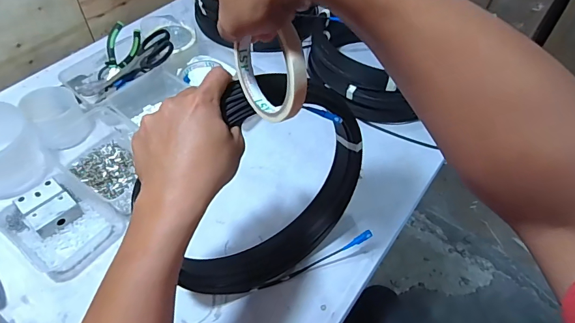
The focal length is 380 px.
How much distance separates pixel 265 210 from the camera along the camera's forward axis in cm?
59.7

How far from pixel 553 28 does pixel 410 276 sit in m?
0.89

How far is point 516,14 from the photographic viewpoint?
1.17 metres

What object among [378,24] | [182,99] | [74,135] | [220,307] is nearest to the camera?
[378,24]

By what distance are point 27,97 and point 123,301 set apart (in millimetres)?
518

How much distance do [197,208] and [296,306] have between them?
0.27m

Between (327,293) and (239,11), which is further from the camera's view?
(327,293)

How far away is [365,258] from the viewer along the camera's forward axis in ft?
1.78

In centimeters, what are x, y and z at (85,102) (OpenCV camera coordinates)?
(-35.9, -10.5, 67.7)

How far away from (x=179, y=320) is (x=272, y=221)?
7.37 inches

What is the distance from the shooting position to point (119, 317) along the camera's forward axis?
0.27m

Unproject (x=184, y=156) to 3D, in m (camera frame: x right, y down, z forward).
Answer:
(-0.082, -0.004, 0.304)

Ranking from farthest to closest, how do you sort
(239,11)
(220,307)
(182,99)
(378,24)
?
1. (220,307)
2. (182,99)
3. (239,11)
4. (378,24)

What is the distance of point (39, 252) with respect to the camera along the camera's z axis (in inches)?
21.18

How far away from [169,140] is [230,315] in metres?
0.28

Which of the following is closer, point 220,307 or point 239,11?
point 239,11

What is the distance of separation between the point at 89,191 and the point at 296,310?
366 mm

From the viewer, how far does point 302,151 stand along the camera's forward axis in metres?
0.67

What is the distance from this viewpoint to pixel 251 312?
49.5cm

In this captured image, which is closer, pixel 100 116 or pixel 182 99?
pixel 182 99

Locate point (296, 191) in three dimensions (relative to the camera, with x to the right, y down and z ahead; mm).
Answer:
(14, 48, 613)

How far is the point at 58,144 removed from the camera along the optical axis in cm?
64.9

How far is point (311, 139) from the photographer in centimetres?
67.7
